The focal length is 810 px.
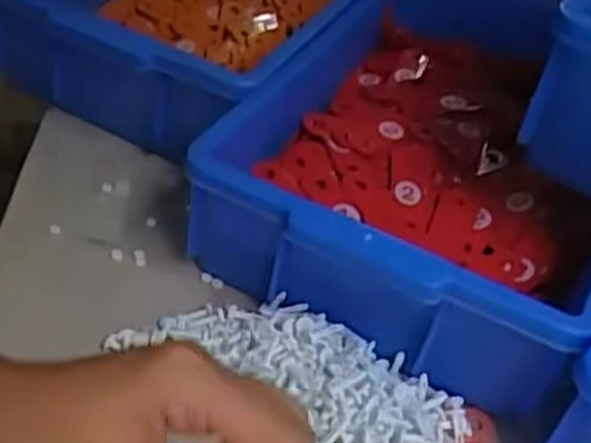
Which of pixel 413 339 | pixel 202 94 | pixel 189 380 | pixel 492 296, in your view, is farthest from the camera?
pixel 202 94

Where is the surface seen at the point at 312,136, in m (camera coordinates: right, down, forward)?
(0.011, -0.059, 0.577)

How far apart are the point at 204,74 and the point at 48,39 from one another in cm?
12.9

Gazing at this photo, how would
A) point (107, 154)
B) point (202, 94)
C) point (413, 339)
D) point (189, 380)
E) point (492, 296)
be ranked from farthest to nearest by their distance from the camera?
1. point (107, 154)
2. point (202, 94)
3. point (413, 339)
4. point (492, 296)
5. point (189, 380)

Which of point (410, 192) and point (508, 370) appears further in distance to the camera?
point (410, 192)

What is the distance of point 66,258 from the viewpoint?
536 millimetres

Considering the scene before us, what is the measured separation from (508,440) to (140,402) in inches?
10.82

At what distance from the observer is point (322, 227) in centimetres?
44.7

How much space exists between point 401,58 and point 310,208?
28.1 centimetres

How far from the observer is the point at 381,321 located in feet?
1.579

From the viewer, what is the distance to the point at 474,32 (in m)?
0.721

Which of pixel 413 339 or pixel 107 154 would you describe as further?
pixel 107 154

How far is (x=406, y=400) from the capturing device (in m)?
0.468

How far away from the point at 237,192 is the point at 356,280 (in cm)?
8.3

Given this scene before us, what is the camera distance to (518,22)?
28.00 inches

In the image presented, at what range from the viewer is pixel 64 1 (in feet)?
1.831

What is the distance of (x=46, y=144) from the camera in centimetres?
59.3

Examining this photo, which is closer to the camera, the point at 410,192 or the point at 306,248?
the point at 306,248

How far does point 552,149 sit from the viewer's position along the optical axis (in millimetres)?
498

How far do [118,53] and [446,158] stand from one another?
240 mm

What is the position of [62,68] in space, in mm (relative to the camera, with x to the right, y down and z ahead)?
(-170, -112, 586)

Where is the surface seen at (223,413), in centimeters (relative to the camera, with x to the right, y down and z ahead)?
(-2.4, 6.5, 27.2)

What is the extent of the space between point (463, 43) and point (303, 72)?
187 millimetres
